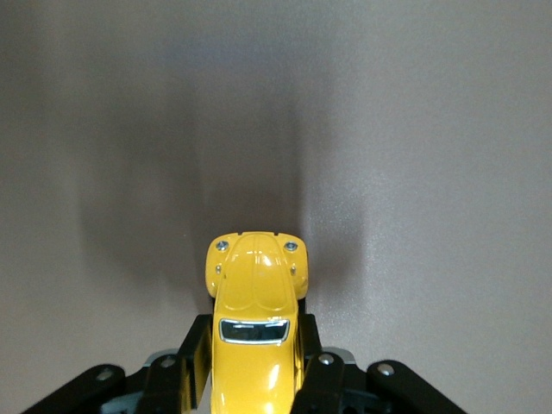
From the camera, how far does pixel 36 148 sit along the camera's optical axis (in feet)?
0.54

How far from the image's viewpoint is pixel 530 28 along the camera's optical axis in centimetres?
14.9

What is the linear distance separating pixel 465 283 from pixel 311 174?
0.310 ft

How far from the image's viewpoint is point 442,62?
153 mm

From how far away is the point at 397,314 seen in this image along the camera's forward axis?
6.65 inches

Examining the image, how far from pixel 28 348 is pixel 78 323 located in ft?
0.10

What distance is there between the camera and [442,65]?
0.501 ft

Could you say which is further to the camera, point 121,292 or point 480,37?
point 121,292

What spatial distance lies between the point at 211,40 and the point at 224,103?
2.9cm

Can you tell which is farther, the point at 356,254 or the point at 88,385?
the point at 356,254

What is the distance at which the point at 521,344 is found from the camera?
168 millimetres

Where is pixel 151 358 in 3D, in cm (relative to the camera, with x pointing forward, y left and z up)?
(16.5, 6.3, -7.5)

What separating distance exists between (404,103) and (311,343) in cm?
11.5

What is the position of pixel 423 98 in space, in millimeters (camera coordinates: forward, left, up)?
(155, -68, 51)

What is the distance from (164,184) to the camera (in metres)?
0.16

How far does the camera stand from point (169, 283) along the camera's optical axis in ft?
0.56

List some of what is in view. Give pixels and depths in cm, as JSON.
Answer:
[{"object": "yellow beetle car", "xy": [258, 323], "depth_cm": 13.2}]
